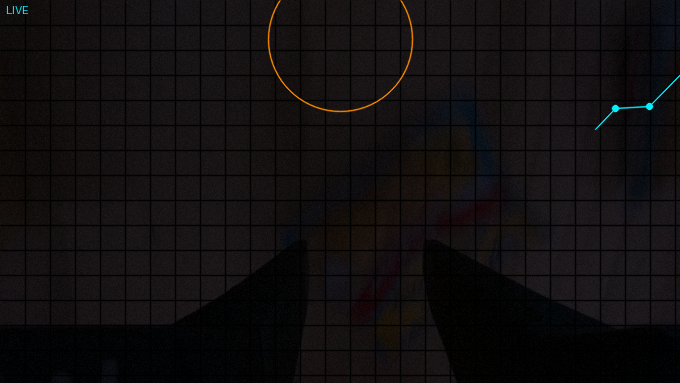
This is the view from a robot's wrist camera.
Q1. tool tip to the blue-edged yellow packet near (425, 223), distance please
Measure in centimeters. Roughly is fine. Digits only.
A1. 13

